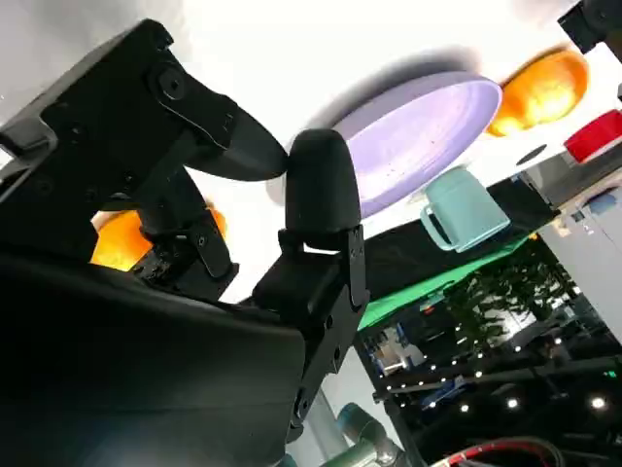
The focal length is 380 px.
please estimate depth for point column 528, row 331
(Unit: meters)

4.074 meters.

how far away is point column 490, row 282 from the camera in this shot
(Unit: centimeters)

407.0 centimeters.

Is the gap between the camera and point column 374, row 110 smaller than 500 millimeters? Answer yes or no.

Yes.

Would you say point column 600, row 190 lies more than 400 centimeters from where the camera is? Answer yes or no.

No.

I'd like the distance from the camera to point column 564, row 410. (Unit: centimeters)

382.0 centimeters.

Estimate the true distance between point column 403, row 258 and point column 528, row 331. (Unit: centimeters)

385.2 centimeters.

